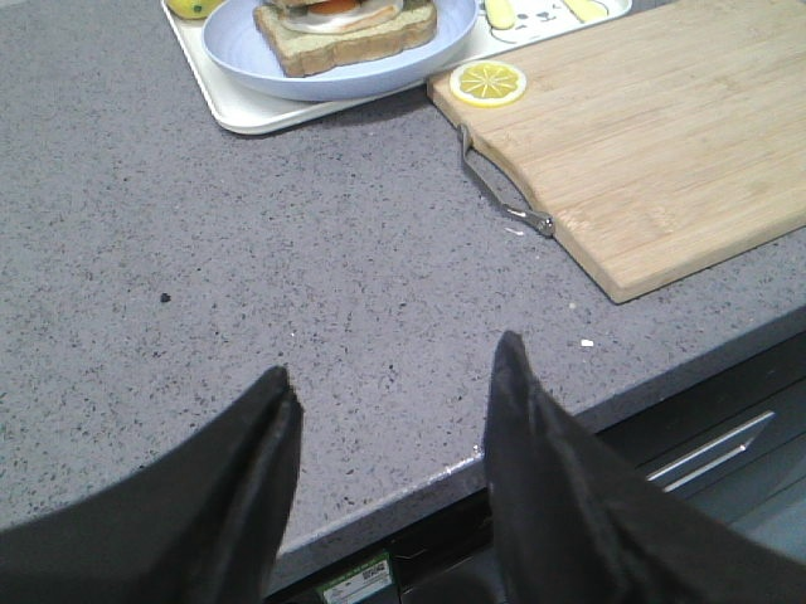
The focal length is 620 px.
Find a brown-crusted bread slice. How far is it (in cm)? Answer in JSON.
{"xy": [304, 53], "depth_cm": 47.2}
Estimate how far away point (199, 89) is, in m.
0.51
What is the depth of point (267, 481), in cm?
9.5
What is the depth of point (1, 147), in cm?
47.3
